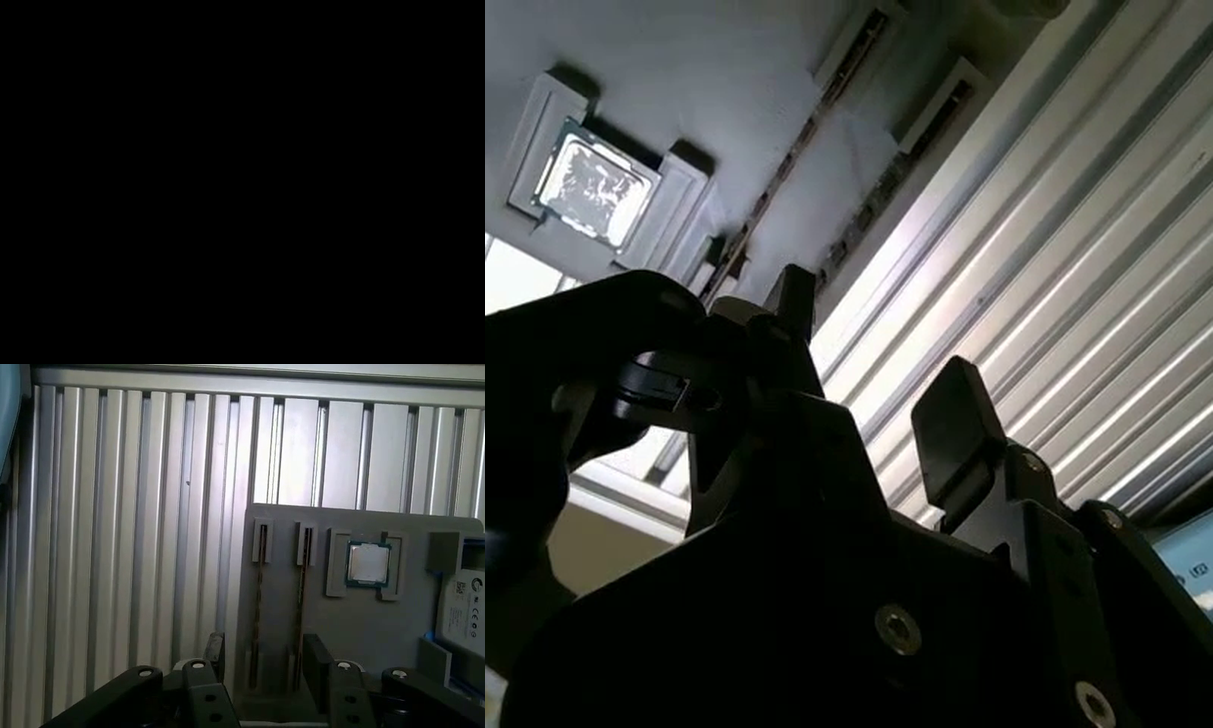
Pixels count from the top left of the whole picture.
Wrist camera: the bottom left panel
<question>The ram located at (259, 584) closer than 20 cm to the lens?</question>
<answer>no</answer>
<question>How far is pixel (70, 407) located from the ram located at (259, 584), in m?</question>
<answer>I get 0.234 m.</answer>
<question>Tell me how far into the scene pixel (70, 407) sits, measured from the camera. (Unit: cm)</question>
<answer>Depth: 26.9 cm.</answer>
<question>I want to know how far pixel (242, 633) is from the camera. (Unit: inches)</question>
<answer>Roughly 10.6 in.</answer>
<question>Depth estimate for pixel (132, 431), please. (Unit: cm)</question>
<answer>About 26.8 cm from the camera.</answer>
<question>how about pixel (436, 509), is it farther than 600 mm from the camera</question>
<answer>no</answer>
